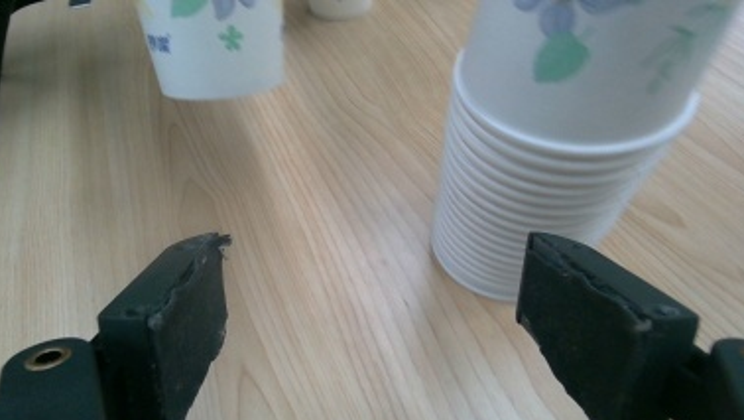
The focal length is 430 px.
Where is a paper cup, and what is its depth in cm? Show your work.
Pixel: (215, 40)
Edge pixels: (150, 50), (282, 50)
Span in pixels = 282 - 150 = 132 px
Physical span ≈ 5.0 cm
Distance = focal length · physical span / span in pixels = 430 · 5.0 / 132 = 16.3 cm
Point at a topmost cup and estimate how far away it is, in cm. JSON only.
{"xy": [583, 68], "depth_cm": 10.5}
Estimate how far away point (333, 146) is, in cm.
26.4
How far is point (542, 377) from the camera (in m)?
0.175
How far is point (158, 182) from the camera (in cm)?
26.2
